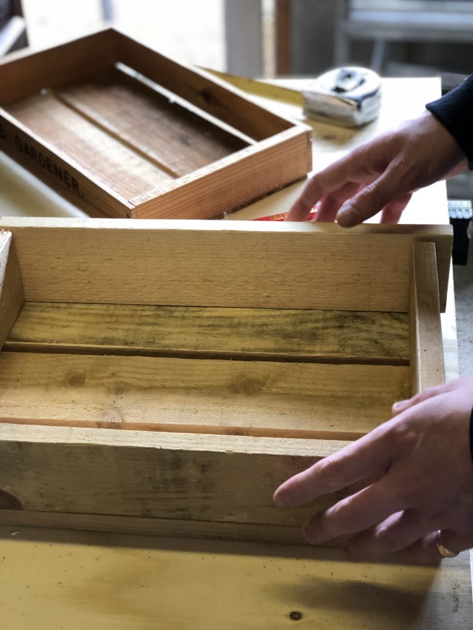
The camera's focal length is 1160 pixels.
At what distance from the camera does the wooden crate end panel at (231, 181) appear in cm? Reply in plain English.
Answer:
Depth: 108.5 cm.
The tape measure and the wooden slat at (213, 333): which is further from the camera? Reply in plain English.
Answer:
The tape measure is further away.
